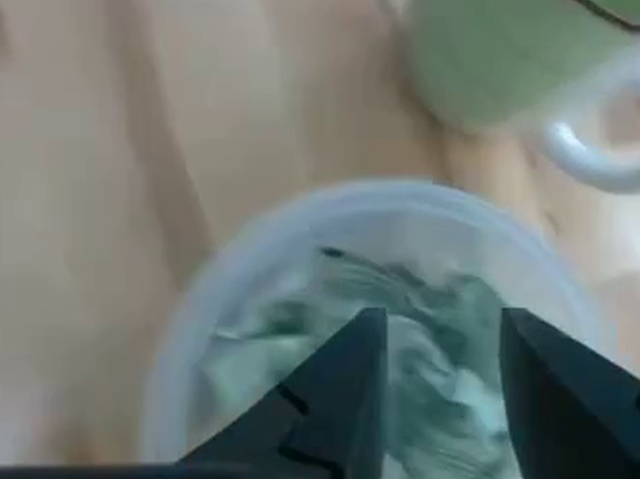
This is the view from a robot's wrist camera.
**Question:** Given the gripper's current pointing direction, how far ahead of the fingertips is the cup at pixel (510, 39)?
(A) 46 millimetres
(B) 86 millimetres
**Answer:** B

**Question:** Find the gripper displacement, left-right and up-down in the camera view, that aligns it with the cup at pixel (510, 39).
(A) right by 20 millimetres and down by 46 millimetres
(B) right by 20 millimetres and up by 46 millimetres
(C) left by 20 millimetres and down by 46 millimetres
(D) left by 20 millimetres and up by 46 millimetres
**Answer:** B

